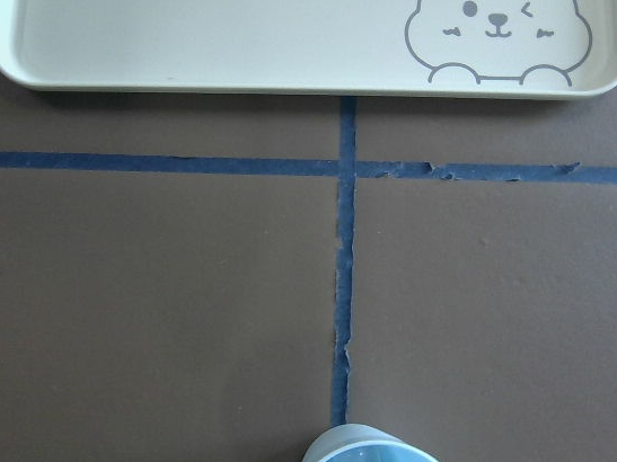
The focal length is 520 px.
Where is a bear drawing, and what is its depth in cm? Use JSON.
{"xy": [499, 45], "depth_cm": 31.5}
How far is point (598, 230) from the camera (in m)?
0.301
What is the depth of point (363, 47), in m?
0.315
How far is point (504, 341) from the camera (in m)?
0.294
